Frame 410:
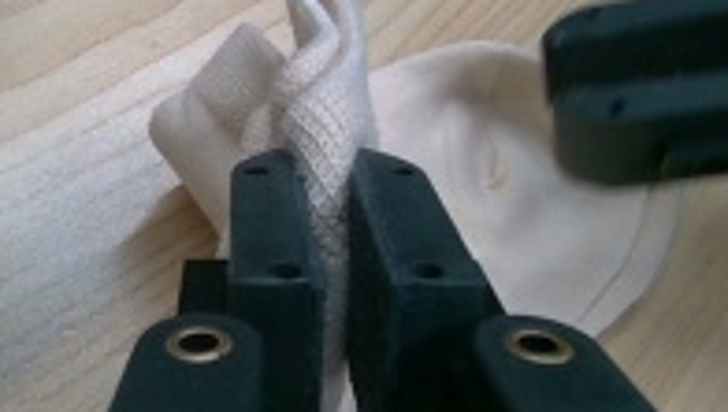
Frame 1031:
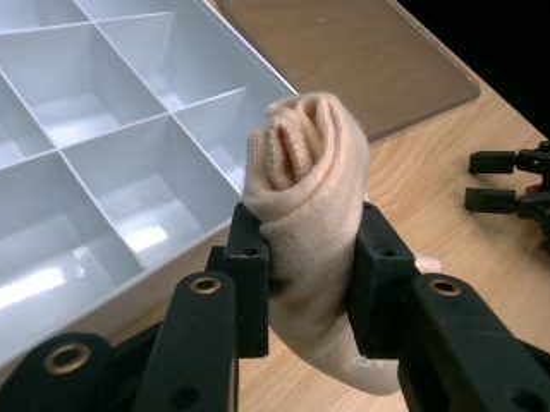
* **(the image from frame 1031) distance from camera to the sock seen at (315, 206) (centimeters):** 8.0
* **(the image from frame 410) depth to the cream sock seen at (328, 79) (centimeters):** 10.0
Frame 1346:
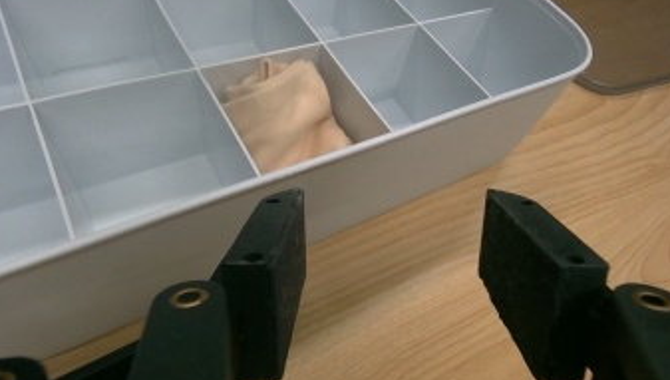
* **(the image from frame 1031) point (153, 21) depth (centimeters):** 24.5
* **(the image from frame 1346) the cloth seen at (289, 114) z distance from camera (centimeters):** 18.5
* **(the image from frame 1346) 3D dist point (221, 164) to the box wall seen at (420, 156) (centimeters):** 9.1
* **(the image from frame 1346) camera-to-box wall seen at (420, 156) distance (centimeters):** 18.0
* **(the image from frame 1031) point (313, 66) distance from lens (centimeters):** 38.4
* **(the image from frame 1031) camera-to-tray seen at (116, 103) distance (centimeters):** 23.9
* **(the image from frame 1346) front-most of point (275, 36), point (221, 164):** point (221, 164)
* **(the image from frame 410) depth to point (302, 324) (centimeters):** 7.7
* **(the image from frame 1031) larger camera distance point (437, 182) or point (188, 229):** point (437, 182)
